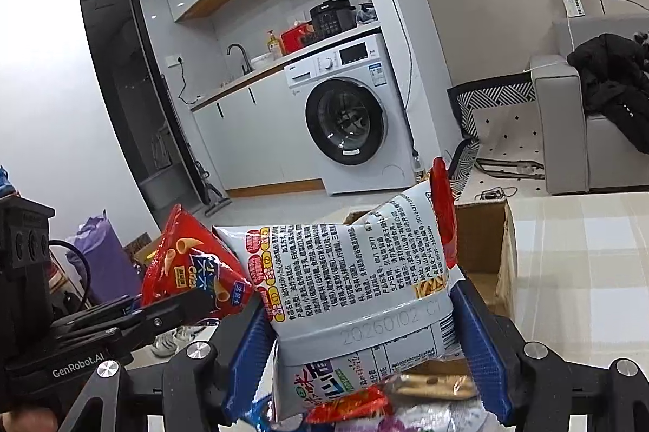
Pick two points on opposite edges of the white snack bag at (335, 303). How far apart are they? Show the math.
Real size ~ 5.9 cm
Opposite edges: (269, 318), (447, 279)
Apparent size = sqrt((447 - 269)**2 + (318 - 279)**2) = 182 px
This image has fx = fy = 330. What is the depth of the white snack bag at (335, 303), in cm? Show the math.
Distance = focal length * real size / apparent size = 330 * 5.9 / 182 = 10.7 cm
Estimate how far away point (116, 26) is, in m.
2.168
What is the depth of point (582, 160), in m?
1.234
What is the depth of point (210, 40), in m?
2.767
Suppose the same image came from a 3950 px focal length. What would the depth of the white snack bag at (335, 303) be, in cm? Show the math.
Distance = focal length * real size / apparent size = 3950 * 5.9 / 182 = 128.0 cm
